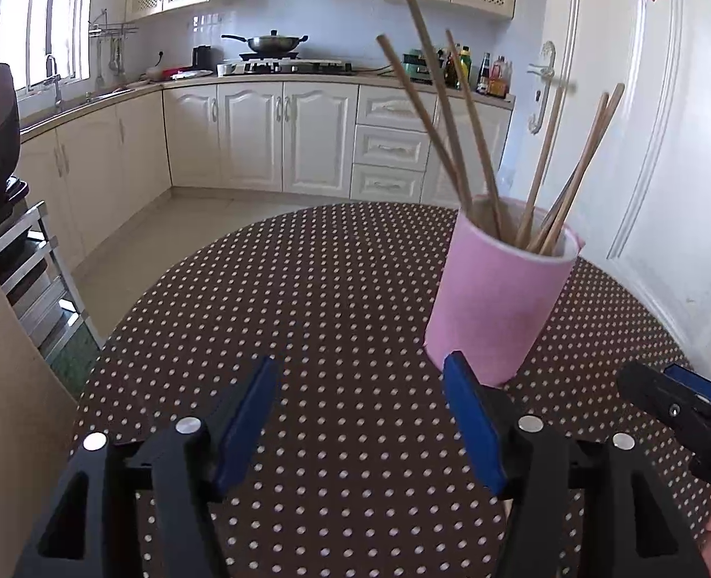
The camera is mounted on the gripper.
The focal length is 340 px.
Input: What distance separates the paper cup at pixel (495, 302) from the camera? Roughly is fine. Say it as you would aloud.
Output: twenty centimetres
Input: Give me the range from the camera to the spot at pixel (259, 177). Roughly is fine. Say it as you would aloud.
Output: one hundred ninety-eight centimetres
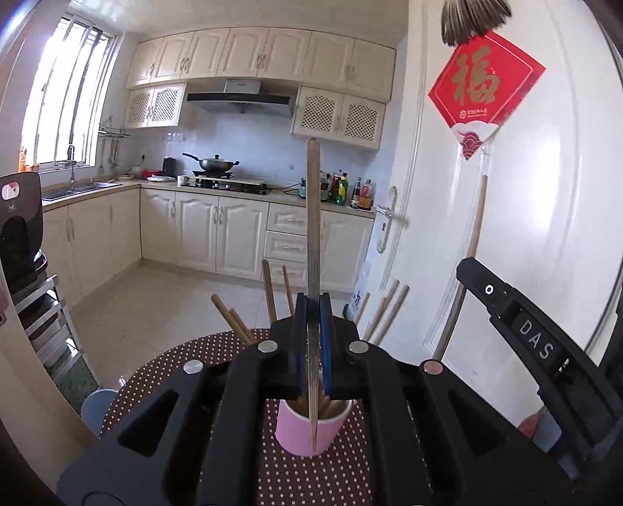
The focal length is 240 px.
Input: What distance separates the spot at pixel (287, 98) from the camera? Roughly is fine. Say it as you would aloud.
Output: one hundred sixty-eight centimetres
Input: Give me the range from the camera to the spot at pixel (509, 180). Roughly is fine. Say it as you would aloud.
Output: thirty-six centimetres
